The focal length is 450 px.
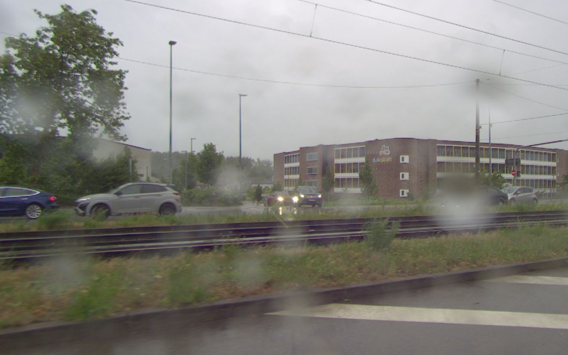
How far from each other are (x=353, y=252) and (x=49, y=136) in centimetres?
2393

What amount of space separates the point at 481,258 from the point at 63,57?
26.4 meters

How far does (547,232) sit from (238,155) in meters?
29.8

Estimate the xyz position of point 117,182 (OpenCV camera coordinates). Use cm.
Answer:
(-1004, 28, 2853)

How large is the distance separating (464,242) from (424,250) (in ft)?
4.26

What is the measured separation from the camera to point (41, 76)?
96.7 ft

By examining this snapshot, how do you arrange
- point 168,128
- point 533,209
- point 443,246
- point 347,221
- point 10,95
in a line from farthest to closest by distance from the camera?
point 168,128, point 10,95, point 533,209, point 347,221, point 443,246

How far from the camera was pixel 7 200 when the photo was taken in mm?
20628

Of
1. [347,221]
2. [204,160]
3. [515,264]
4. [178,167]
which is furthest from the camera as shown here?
[178,167]

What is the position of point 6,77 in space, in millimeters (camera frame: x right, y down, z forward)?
(-14899, -5192, 25914)

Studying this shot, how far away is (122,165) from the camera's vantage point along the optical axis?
3012cm

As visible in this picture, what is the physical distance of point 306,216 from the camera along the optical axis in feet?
49.7

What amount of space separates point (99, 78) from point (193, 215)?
54.9ft

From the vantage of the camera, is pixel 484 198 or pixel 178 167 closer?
pixel 484 198

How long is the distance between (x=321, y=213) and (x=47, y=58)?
704 inches

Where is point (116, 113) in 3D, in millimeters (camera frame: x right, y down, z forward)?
(-9827, -3629, 27695)

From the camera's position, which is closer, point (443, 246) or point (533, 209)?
point (443, 246)

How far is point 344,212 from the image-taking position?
1646 cm

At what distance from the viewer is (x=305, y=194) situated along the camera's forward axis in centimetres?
3375

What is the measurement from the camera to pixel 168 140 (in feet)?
96.9

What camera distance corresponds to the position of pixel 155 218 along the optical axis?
46.2ft

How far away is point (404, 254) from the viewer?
24.0ft

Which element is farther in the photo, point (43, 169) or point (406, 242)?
point (43, 169)
